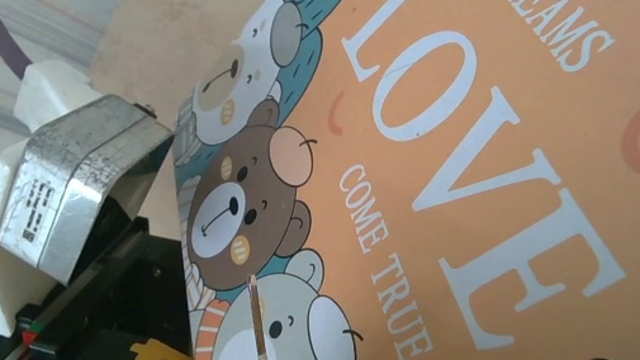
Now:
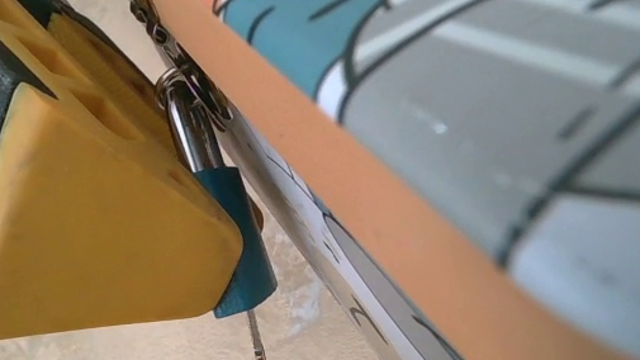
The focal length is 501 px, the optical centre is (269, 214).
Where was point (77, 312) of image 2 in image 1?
out of view
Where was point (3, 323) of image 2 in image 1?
out of view
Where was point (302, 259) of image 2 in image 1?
out of view
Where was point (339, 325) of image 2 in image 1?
out of view
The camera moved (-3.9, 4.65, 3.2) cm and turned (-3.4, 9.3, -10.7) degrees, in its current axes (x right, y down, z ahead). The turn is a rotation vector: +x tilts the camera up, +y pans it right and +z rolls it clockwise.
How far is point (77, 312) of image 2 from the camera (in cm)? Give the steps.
Match in image 1: out of view, so can't triangulate
Depth ≈ 7.1 cm
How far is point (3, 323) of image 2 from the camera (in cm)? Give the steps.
Match in image 1: out of view, so can't triangulate
Depth ≈ 6.7 cm
